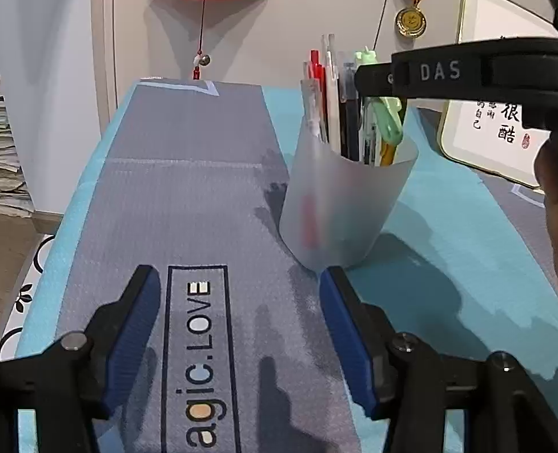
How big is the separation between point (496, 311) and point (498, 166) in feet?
0.793

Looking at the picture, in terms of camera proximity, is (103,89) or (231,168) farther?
(103,89)

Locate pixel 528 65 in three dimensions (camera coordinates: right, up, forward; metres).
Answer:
(0.070, 0.040, 0.070)

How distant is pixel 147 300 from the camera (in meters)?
0.104

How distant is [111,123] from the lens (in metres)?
0.327

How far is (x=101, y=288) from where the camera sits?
19.8 centimetres

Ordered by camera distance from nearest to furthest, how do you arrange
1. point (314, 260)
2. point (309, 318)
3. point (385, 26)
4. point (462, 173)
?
1. point (309, 318)
2. point (314, 260)
3. point (462, 173)
4. point (385, 26)

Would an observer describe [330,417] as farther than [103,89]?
No

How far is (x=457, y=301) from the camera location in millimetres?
248

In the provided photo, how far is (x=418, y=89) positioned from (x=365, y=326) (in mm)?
83

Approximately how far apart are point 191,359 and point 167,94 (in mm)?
328

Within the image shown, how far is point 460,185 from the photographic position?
0.367m

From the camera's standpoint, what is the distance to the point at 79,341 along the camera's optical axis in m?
0.073

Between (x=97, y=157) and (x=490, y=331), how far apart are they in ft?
1.200

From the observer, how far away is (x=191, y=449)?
5.70 inches

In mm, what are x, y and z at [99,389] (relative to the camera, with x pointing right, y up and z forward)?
(-38, -37, 63)

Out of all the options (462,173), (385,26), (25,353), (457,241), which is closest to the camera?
(25,353)

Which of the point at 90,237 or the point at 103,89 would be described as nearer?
the point at 90,237

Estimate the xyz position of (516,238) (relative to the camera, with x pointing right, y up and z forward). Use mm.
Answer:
(259, -21, 319)

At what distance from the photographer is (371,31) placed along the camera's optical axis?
598mm

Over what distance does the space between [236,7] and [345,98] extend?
47.2 cm

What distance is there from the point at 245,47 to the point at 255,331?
1.867ft

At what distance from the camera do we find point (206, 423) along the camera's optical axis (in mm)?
158
